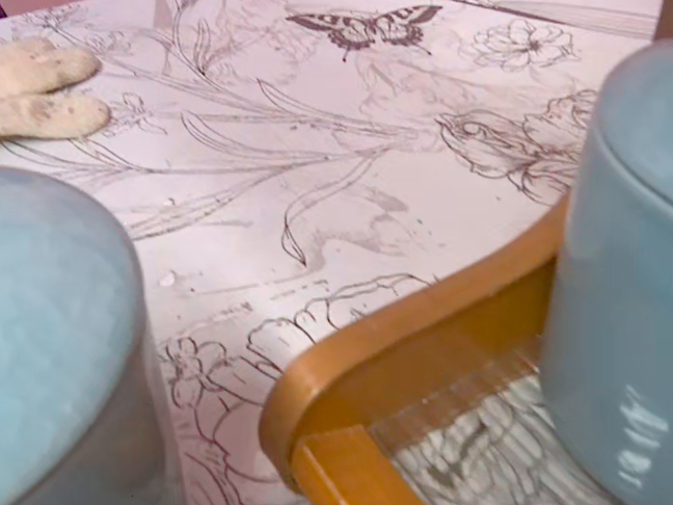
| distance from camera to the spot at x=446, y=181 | 11.3 inches |
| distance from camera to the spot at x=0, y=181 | 4.7 inches |
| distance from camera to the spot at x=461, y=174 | 11.6 inches |
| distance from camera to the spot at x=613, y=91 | 5.5 inches |
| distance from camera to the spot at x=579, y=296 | 5.9 inches |
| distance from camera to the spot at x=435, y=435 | 7.5 inches |
